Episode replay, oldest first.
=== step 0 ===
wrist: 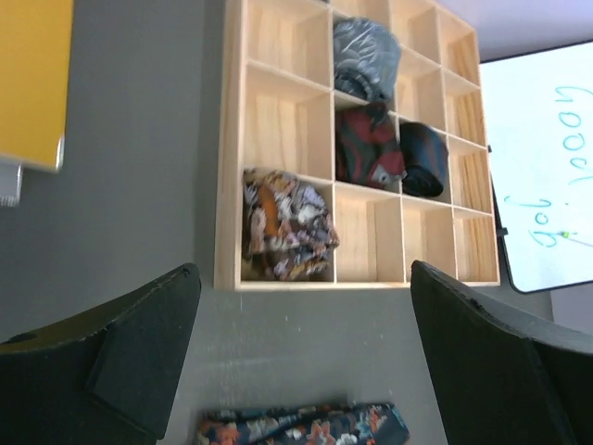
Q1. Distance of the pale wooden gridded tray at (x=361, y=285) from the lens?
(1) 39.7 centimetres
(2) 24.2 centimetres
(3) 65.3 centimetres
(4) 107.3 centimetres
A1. 1

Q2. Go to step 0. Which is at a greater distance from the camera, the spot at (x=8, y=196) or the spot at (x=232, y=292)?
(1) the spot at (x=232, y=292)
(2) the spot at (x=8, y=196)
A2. 1

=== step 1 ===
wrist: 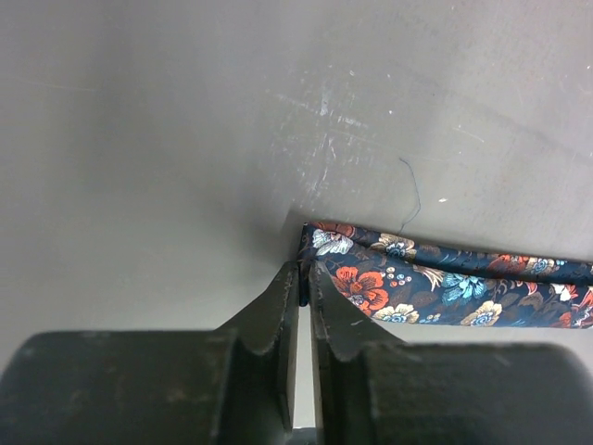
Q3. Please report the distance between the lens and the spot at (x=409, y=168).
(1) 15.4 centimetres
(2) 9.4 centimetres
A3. 1

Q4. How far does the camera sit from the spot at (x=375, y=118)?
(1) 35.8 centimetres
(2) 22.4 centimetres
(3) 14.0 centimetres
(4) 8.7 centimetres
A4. 3

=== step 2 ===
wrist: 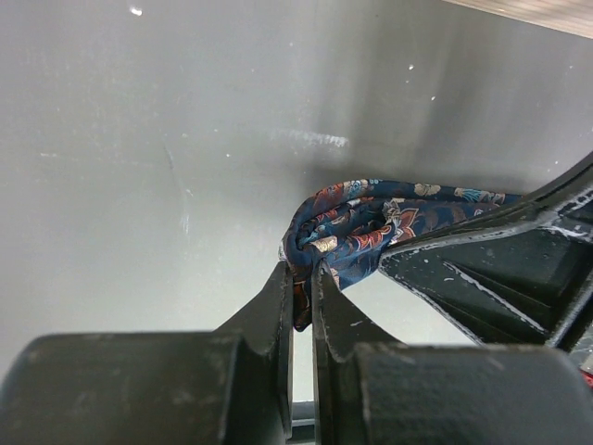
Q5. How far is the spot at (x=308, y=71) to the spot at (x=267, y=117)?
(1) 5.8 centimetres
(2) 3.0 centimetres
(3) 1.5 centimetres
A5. 2

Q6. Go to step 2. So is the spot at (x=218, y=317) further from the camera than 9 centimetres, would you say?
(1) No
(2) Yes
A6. 2

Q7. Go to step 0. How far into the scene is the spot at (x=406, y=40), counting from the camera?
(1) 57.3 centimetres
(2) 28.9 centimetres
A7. 1

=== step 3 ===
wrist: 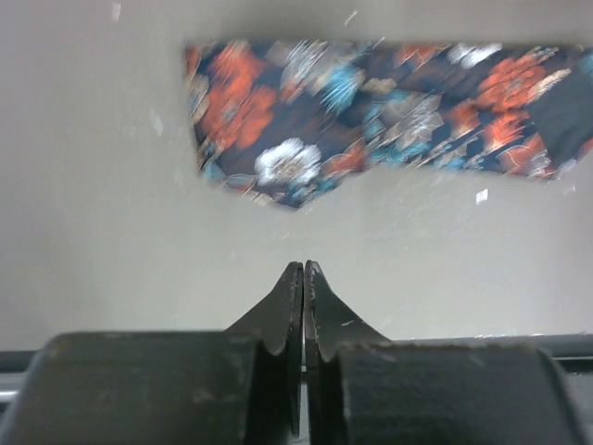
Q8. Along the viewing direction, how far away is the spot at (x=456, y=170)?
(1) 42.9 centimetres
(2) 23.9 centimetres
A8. 2

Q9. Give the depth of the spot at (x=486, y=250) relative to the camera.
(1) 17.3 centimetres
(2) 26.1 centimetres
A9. 2

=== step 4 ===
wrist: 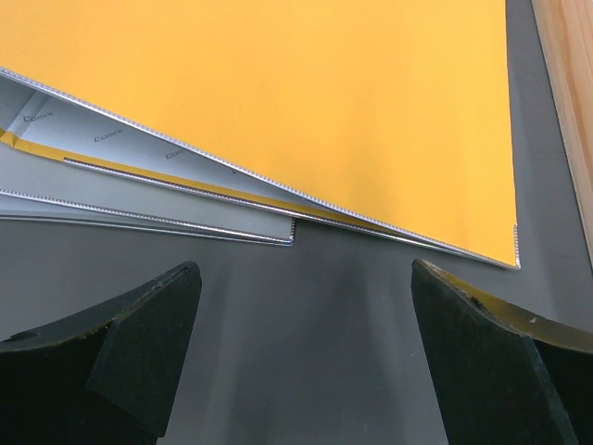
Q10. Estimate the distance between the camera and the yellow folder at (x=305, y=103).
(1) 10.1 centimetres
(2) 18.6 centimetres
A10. 2

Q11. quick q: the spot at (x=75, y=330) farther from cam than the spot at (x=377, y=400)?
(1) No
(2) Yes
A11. 1

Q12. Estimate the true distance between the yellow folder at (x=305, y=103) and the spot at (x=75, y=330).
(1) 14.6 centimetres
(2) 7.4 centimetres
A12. 1

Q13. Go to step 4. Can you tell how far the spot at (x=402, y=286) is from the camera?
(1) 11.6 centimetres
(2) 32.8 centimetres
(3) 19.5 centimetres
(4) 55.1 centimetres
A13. 3

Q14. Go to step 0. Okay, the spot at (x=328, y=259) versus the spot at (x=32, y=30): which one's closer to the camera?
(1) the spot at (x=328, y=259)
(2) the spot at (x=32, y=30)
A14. 2

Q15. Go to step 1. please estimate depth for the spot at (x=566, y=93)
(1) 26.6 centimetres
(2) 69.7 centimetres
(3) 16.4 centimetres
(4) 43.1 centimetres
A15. 3

